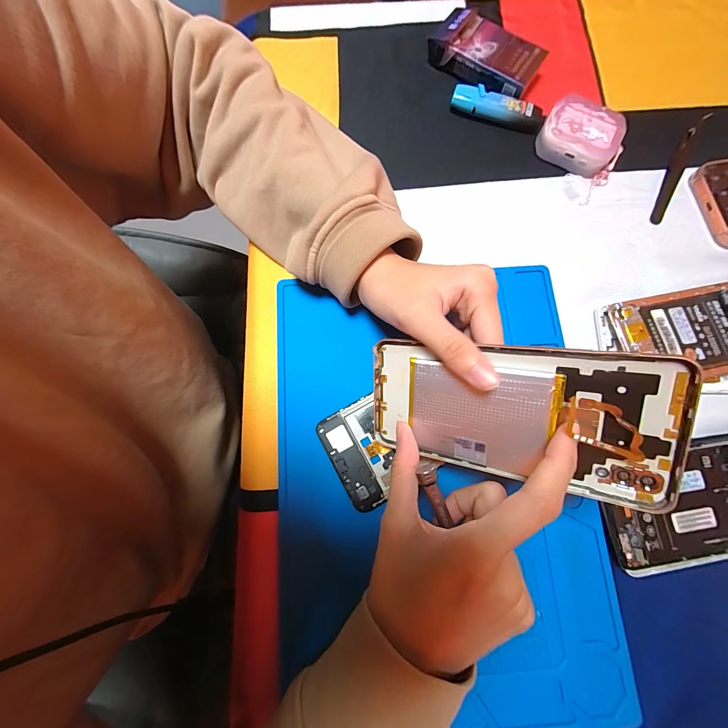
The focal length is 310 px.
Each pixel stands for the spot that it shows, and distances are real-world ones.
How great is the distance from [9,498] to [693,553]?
1.446ft

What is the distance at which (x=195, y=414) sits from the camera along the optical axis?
0.345 metres

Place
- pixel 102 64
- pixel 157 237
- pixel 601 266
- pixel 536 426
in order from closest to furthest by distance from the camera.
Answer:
1. pixel 536 426
2. pixel 102 64
3. pixel 601 266
4. pixel 157 237

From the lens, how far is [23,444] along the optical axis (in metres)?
0.190

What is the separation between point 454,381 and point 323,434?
0.103m

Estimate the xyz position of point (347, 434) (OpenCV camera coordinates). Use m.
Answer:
(-0.012, 0.052, 0.226)

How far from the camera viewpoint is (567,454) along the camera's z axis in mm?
143

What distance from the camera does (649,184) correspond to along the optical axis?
282 mm

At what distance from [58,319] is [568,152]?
1.388ft

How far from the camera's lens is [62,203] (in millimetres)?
205

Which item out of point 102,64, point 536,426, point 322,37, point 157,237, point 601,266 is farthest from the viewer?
point 157,237

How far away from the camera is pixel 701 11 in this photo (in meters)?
0.324

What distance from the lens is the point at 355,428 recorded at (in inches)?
9.05

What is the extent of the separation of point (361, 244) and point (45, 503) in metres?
0.273

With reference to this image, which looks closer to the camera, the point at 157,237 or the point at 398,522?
the point at 398,522

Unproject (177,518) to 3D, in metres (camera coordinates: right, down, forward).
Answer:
(-0.215, 0.178, 0.354)

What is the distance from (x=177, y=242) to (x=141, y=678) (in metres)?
0.572

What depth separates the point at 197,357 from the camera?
1.037ft

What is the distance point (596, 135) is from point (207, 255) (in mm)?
476

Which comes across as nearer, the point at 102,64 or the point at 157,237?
the point at 102,64

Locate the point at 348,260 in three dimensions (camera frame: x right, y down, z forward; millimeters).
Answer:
(-10, -68, 203)

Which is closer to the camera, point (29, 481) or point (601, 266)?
point (29, 481)

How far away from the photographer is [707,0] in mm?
324
